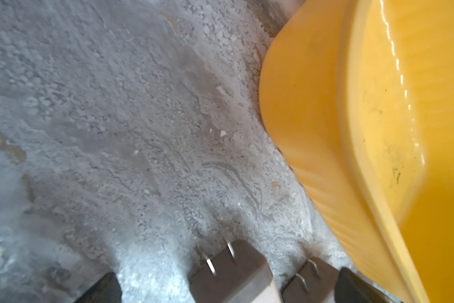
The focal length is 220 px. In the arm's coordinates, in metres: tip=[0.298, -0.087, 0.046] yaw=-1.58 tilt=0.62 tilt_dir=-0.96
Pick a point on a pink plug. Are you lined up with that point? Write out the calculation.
Pink plug: pixel (236, 293)
Spot straight below the gripper: (198, 245)
Offset right in the picture: about 0.008 m
Offset up in the picture: about -0.013 m
Picture right, in the arm's axes = (cos(yaw), sin(yaw)) = (cos(-1.58), sin(-1.58)) = (-0.009, -1.000)
Picture up, in the arm's axes = (-sin(yaw), cos(yaw)) = (1.000, -0.009)
Move = offset right * picture right + offset up * picture up = 0.008 * (-0.009, -1.000) + (-0.013) * (1.000, -0.009) = (-0.013, -0.008) m
Target = tip + move = (0.298, -0.087) + (-0.013, -0.008) = (0.285, -0.095) m
Distance to move = sqrt((-0.013)^2 + (-0.008)^2) = 0.015 m
Lined up (within 0.02 m)? 0.015 < 0.02, so yes
